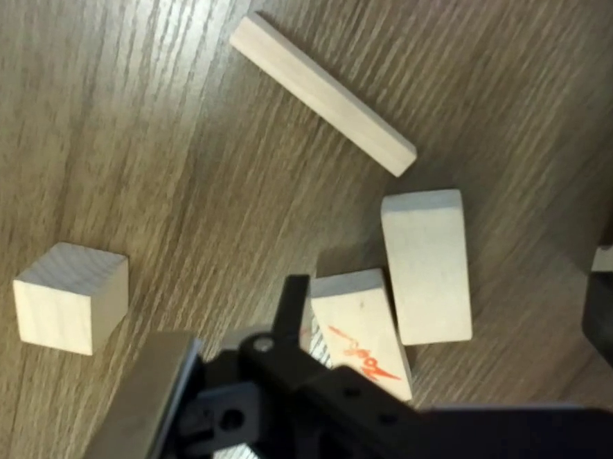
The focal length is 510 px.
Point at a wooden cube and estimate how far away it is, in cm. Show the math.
Position in the image: (73, 298)
Edge pixels: (59, 349), (80, 245)
Apparent size = sqrt((80 - 59)**2 + (349 - 245)**2) = 106 px
Physical size ~ 4.1 cm
Depth = focal length * physical size / apparent size = 510 * 4.1 / 106 = 19.7 cm
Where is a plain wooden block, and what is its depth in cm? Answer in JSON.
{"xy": [427, 267], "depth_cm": 18.1}
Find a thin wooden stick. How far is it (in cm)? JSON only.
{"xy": [325, 95], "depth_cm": 16.0}
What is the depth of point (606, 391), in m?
0.221
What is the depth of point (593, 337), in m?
0.158
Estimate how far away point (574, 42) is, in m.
0.157
